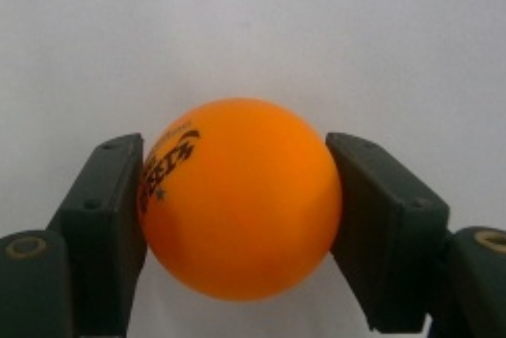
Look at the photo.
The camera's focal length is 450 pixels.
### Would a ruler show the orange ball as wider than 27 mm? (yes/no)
yes

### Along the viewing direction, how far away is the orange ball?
Somewhere near 78 mm.

